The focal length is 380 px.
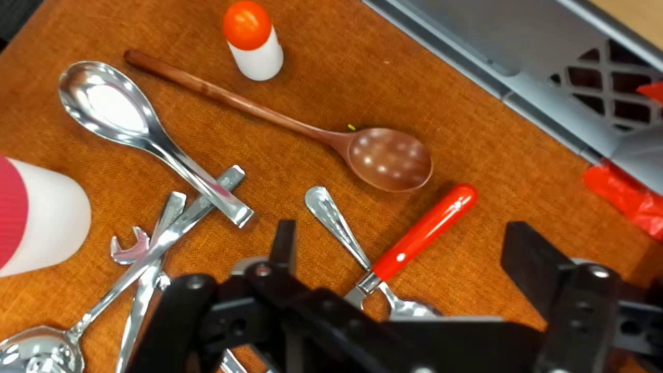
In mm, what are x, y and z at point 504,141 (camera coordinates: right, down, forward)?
(121, -33, 266)

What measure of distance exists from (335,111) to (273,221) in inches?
3.49

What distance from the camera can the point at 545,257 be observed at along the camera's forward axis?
0.13 m

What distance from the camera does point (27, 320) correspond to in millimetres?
258

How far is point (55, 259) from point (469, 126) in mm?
290

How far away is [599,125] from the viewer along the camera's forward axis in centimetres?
24.5

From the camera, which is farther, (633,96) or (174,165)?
(174,165)

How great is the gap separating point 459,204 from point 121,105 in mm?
230

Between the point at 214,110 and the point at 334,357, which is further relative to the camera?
the point at 214,110

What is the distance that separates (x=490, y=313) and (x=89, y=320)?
10.41 inches

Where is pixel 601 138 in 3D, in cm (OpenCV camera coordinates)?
(17.7, -3.3, 25.0)

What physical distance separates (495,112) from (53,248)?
0.30 m

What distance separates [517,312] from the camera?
25.7 cm

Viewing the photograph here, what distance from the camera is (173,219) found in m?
0.26

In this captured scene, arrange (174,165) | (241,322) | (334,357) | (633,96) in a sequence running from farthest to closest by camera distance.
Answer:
(174,165) → (633,96) → (241,322) → (334,357)

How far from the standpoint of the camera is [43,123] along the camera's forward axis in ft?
0.90

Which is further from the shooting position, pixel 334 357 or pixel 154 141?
pixel 154 141

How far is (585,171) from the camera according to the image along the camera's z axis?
26.4cm

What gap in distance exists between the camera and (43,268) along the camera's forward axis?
0.858 ft

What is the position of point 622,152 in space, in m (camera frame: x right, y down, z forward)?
(0.184, -0.023, 0.241)

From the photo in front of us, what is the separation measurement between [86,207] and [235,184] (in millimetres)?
103

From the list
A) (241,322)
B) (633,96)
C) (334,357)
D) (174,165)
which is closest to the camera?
(334,357)

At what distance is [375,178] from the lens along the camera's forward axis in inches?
9.96
